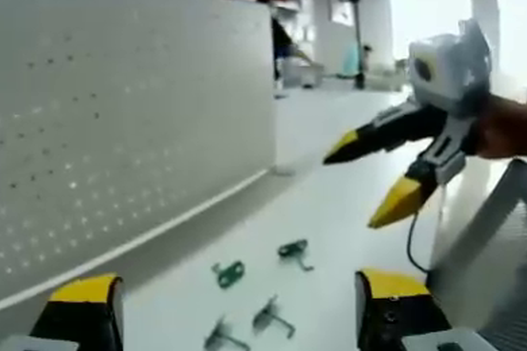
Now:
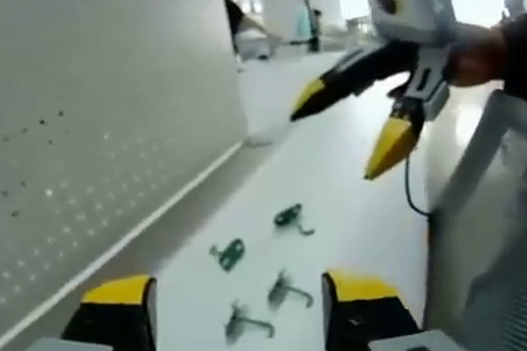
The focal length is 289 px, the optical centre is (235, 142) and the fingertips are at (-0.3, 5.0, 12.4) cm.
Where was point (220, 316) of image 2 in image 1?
[203, 329]
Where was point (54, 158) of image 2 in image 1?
[82, 154]
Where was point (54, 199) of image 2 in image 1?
[77, 191]
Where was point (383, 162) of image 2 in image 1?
[389, 215]
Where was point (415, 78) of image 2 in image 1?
[436, 145]
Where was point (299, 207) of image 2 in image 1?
[305, 242]
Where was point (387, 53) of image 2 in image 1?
[419, 116]
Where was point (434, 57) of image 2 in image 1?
[457, 127]
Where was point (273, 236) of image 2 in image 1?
[274, 266]
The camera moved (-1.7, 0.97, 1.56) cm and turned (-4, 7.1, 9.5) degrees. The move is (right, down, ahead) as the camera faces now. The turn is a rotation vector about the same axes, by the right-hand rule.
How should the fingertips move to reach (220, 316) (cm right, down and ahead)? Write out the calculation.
Match in image 1: (203, 329)
Lens distortion: too large to triangulate
Depth by eye ≈ 24.4 cm
Right of the camera ≈ -1.5 cm
Down from the camera ≈ 17.0 cm
From the fingertips = (right, down, depth) − fingertips = (-1.5, 17.0, 24.4) − (-0.3, 5.0, 12.4) = (-1.2, 12.0, 12.0) cm
Between the fingers? no
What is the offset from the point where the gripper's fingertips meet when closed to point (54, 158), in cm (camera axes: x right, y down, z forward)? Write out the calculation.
Match in image 1: (82, 154)
Lens distortion: too large to triangulate
Depth by eye ≈ 28.6 cm
Right of the camera ≈ -20.9 cm
Down from the camera ≈ 1.9 cm
From the fingertips = (right, down, depth) − fingertips = (-20.9, 1.9, 28.6) − (-0.3, 5.0, 12.4) = (-20.6, -3.1, 16.2) cm
Between the fingers? no
